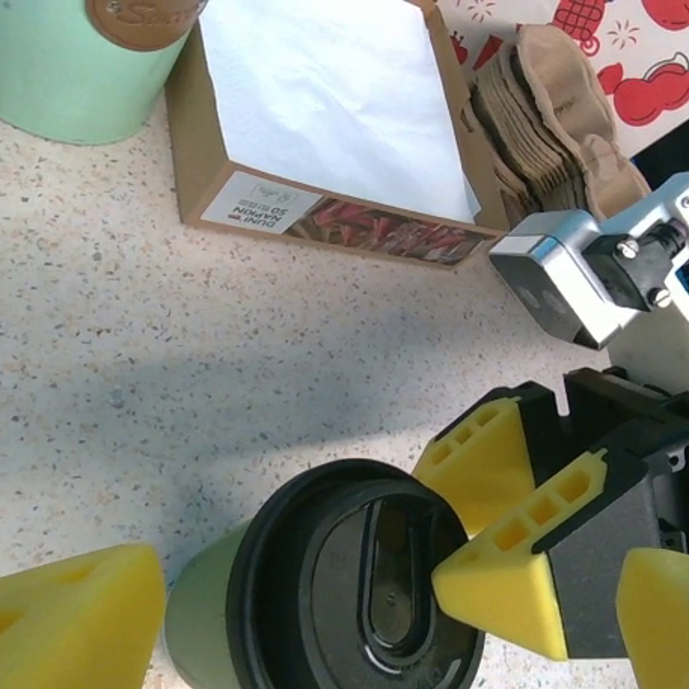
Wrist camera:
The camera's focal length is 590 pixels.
What's the horizontal offset of the brown box seen at (255, 202) from the tool tip in this view? [centimetres] Just the number. Use signs: + is right.
-7.1
Would moving the gripper 34 centimetres in its pointing direction leave it still before the brown box seen at (255, 202)?
no
Where is the brown box seen at (255, 202) vertically relative to where my hand is pointing, in the wrist camera image? [centimetres] Just the number. Use signs: + is down.
-0.7
